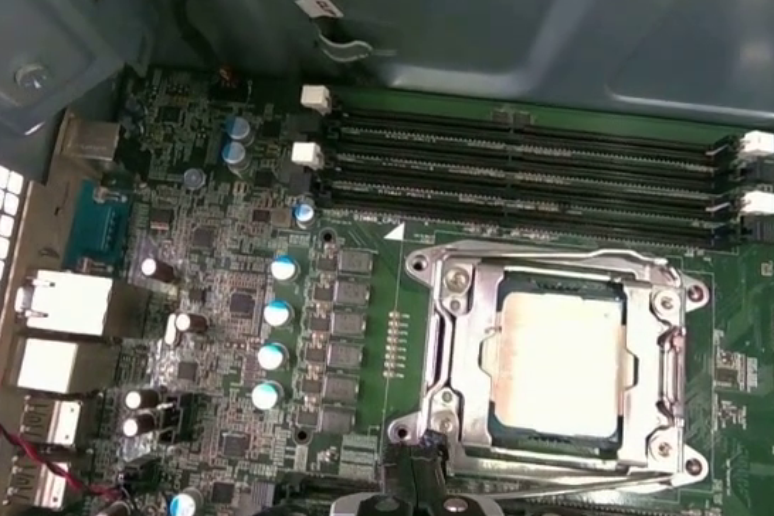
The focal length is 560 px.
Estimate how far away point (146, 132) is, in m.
0.204
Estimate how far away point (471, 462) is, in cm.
18.1
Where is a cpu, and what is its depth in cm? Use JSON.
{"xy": [556, 362], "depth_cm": 18.0}
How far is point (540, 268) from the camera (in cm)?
18.9
